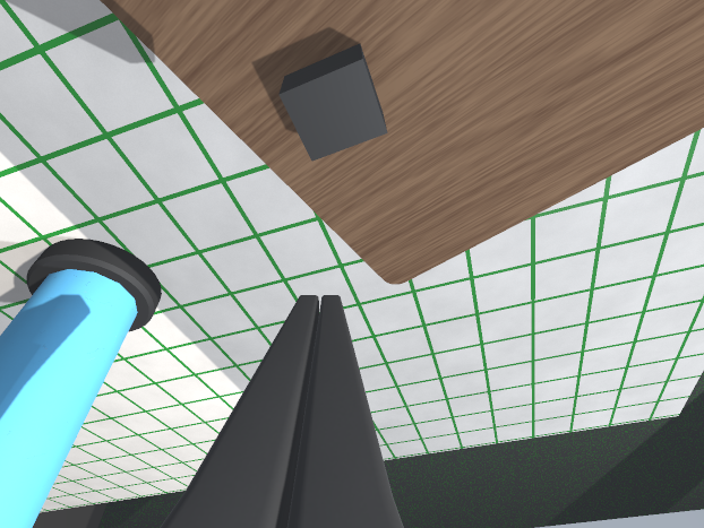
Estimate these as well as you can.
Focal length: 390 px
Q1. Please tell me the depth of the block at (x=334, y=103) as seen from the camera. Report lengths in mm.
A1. 195 millimeters

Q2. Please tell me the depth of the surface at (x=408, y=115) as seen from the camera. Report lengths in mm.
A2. 230 millimeters

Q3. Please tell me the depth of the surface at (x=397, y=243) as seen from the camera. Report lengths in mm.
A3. 296 millimeters

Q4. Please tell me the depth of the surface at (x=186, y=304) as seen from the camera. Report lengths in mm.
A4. 337 millimeters

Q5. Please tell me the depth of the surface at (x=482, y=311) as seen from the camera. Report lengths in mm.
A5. 355 millimeters

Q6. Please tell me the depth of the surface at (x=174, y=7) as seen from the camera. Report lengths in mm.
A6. 189 millimeters

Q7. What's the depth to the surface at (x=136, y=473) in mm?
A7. 590 millimeters

